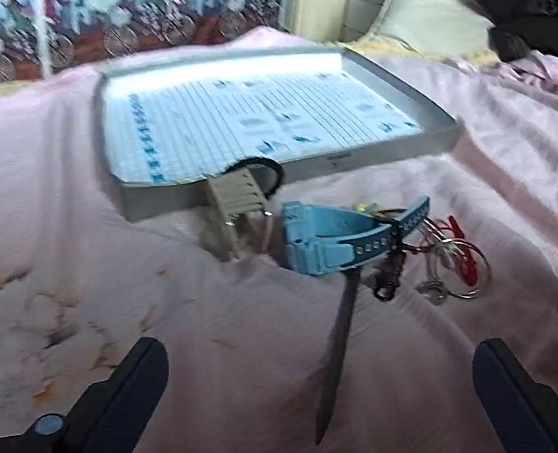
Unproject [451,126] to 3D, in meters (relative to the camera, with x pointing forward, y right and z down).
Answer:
(0.382, 0.182, -0.107)

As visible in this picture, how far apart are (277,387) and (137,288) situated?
95 millimetres

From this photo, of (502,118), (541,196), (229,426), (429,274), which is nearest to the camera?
(229,426)

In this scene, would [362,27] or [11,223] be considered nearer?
[11,223]

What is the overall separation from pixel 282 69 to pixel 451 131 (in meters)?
0.255

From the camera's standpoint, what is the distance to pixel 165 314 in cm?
18.7

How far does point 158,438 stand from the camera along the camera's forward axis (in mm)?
136

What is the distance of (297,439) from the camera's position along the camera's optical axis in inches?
5.75

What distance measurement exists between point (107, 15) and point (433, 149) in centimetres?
94.9

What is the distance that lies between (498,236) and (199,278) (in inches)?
9.02

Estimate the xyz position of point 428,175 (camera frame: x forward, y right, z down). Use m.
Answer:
(0.357, 0.142, -0.049)

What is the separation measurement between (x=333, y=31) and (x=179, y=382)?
57.89 inches

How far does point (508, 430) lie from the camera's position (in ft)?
0.239

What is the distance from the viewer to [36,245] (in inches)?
9.44

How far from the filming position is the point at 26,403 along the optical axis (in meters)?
0.134

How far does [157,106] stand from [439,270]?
0.339m

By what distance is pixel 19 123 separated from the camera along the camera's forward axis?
1.207 feet

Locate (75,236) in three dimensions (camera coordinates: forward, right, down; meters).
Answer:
(0.255, -0.145, 0.007)

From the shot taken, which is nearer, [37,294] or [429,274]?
[37,294]

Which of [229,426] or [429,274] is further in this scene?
[429,274]

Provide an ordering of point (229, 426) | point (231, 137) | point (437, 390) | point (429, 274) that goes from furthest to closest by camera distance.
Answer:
point (231, 137), point (429, 274), point (437, 390), point (229, 426)

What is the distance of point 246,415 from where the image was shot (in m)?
0.151

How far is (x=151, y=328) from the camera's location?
0.589 ft
